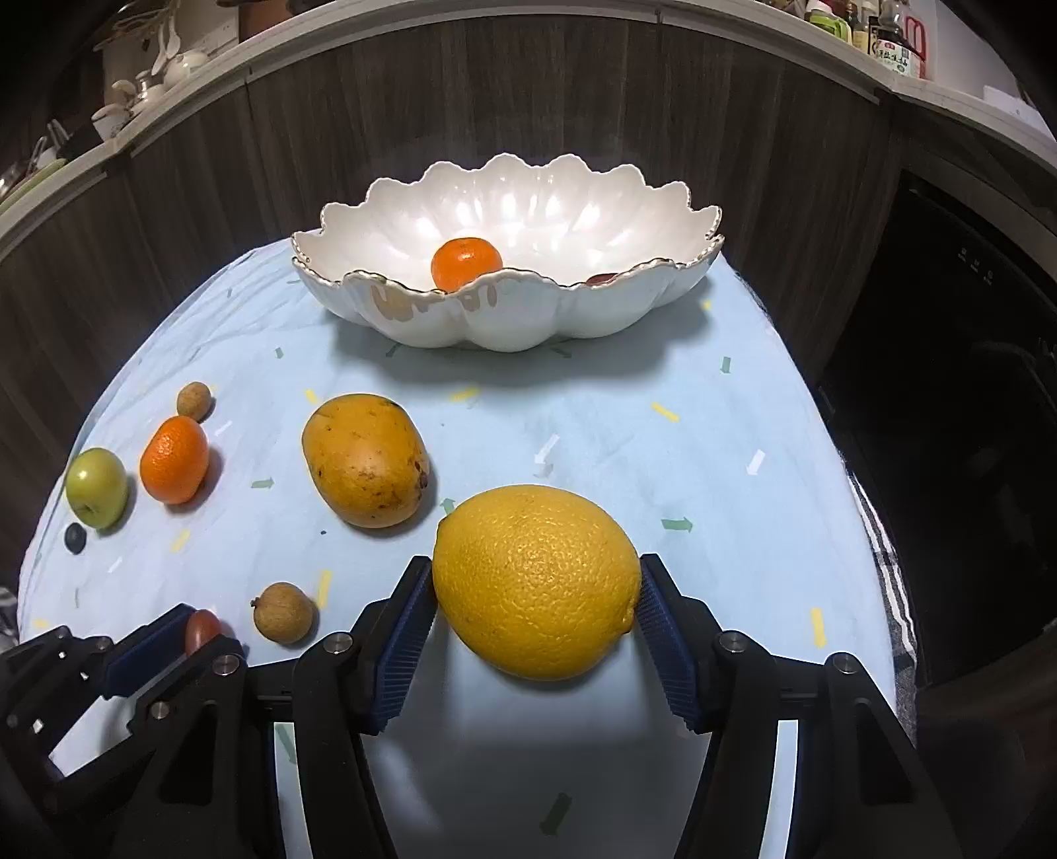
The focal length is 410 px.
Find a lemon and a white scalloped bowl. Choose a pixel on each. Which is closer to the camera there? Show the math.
Lemon: pixel (537, 577), depth: about 9.1 cm
White scalloped bowl: pixel (563, 222), depth: about 31.5 cm
Comparison: 9.1 < 31.5
Answer: lemon
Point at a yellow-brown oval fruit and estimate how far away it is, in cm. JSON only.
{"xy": [364, 454], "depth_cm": 13.8}
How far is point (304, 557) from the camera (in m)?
0.145
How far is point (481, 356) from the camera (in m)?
0.218
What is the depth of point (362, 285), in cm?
15.3
